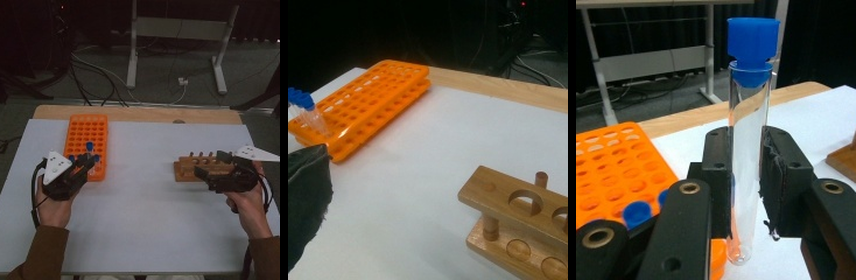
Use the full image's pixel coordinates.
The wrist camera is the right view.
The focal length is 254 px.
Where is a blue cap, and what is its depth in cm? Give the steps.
Pixel: (752, 43)
Opposite edges: (728, 52), (776, 52)
Span in the image = 776 - 728 = 48 px
Actual span: about 1.3 cm
Distance = focal length * actual span / span in the image = 254 * 1.3 / 48 = 6.9 cm
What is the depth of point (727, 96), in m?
2.007
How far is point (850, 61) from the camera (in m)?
1.212
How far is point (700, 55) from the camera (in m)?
1.802
